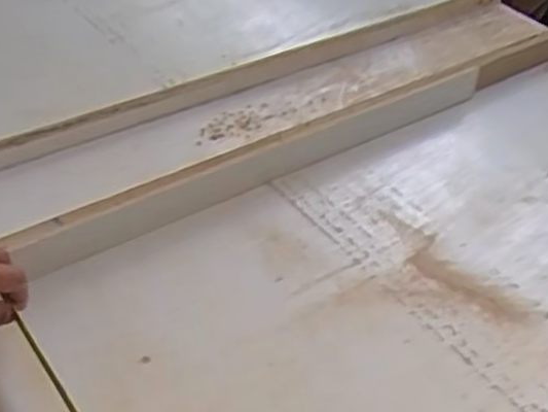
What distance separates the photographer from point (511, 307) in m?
0.698

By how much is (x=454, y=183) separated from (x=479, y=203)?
38 mm

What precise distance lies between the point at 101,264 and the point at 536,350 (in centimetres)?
40.3

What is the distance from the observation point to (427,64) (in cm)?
100.7

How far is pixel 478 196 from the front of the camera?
2.706ft

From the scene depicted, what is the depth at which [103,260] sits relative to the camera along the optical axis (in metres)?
0.693

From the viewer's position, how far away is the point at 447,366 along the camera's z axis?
2.105 feet

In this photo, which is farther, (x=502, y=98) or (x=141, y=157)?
(x=502, y=98)

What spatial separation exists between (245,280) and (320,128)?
0.729ft

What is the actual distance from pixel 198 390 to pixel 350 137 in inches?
14.86

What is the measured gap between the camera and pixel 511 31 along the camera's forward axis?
1071 millimetres

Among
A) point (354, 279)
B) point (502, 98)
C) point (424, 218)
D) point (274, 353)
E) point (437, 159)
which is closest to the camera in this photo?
point (274, 353)

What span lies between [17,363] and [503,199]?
533 millimetres

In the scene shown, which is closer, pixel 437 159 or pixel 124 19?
pixel 437 159

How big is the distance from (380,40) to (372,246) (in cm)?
39.0

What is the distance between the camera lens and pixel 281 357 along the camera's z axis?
2.094ft

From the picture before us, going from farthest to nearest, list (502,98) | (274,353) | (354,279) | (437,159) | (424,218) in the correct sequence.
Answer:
(502,98) > (437,159) > (424,218) > (354,279) > (274,353)

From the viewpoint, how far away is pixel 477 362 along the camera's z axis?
64.7cm

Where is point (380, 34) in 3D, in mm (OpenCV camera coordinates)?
(149, -238, 1028)

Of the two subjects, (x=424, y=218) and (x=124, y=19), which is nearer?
(x=424, y=218)

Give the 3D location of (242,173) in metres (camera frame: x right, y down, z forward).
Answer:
(-0.033, -0.034, 0.774)

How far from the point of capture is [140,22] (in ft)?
3.510

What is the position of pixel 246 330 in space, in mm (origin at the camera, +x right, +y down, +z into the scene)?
(-24, 109, 652)
